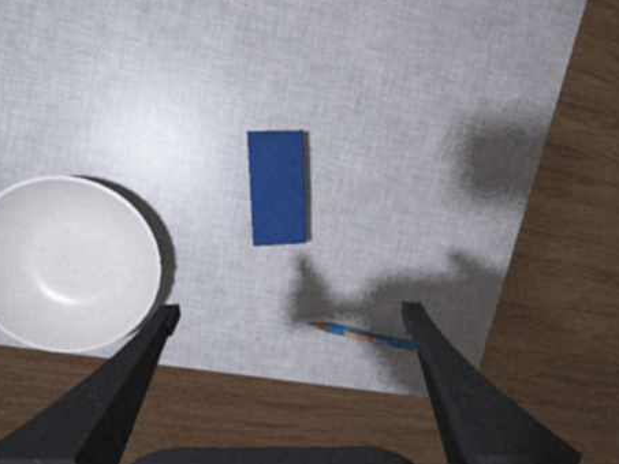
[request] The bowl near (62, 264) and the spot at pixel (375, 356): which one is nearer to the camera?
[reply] That would be the bowl near (62, 264).
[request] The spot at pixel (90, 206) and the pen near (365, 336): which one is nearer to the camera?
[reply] That would be the spot at pixel (90, 206).
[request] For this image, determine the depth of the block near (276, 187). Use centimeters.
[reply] Its depth is about 38.1 cm.
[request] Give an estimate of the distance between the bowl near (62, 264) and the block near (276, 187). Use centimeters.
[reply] Just about 20.6 cm.
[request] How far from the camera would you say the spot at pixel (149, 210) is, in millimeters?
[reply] I'd say 393 mm.
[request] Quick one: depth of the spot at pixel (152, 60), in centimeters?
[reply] Close to 37.1 cm.
